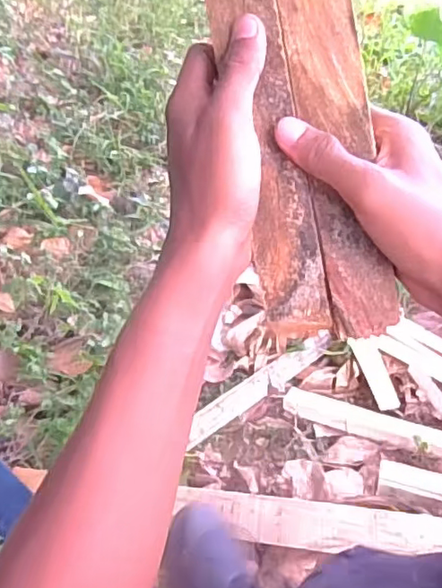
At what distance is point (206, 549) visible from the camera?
662mm

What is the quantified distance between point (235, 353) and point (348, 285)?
798 mm

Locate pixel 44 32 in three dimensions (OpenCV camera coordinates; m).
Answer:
(-0.812, -1.203, 2.607)

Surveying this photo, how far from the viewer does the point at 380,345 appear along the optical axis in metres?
1.035

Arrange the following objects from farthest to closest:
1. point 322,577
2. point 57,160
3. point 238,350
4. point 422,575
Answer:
point 57,160 > point 238,350 > point 322,577 > point 422,575

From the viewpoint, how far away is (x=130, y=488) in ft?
0.951

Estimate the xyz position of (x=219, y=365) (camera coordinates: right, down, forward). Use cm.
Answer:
(-0.2, 13.5, 110.0)

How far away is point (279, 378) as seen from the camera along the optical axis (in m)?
1.059

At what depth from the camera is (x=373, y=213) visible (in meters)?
0.278

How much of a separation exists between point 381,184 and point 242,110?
0.078 m

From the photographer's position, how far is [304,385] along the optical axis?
1.047 metres

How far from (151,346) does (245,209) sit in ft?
0.274

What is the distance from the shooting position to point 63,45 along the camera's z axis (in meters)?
2.567

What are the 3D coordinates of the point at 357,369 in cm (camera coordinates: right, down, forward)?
(24.7, 13.7, 103.1)

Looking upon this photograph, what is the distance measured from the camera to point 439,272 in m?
0.275

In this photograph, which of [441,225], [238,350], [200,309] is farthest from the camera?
[238,350]

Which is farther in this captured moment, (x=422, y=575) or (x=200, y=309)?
(x=422, y=575)

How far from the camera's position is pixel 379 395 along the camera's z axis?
0.983 m

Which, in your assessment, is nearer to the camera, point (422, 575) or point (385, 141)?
point (385, 141)

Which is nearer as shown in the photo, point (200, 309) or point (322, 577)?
point (200, 309)

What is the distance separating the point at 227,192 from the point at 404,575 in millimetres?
342

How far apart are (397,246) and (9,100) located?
1984 millimetres
